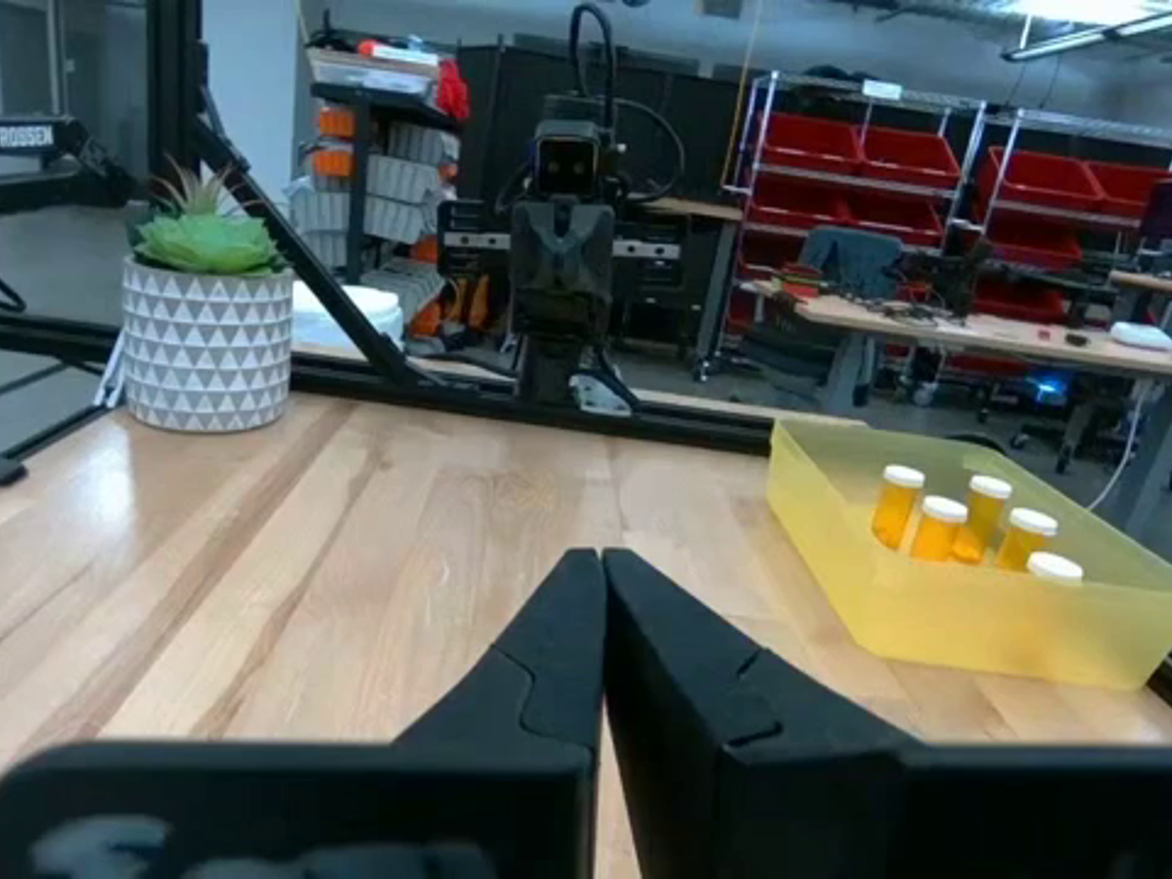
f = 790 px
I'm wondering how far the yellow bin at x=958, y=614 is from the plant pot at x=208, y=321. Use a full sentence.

Taking depth into account, the plant pot at x=208, y=321 and the yellow bin at x=958, y=614 are 53.3 centimeters apart.

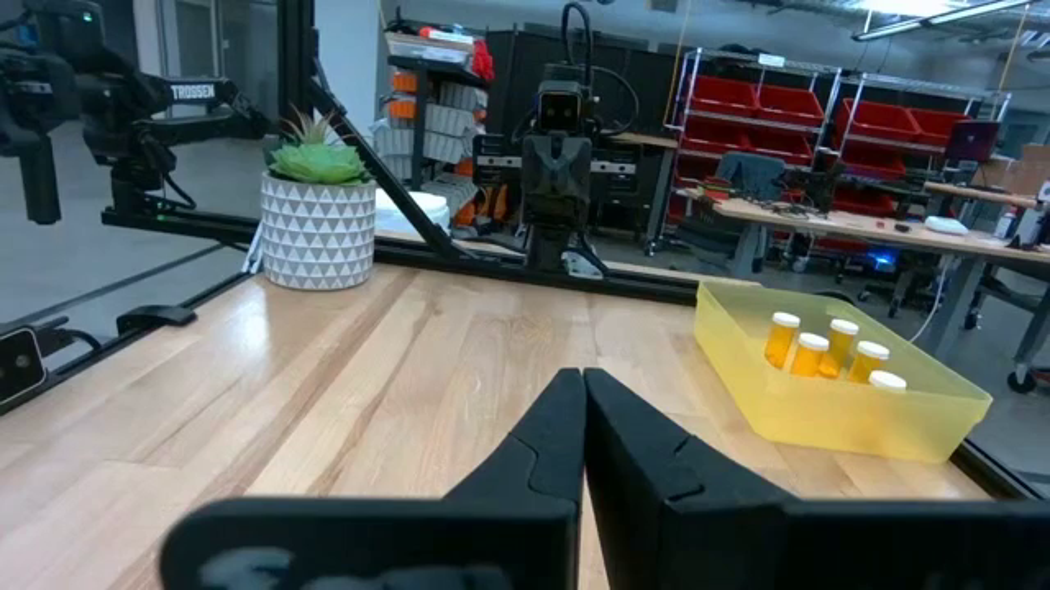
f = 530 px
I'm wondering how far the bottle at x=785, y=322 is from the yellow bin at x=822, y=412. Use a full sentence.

Taking depth into account, the yellow bin at x=822, y=412 and the bottle at x=785, y=322 are 15.0 centimeters apart.

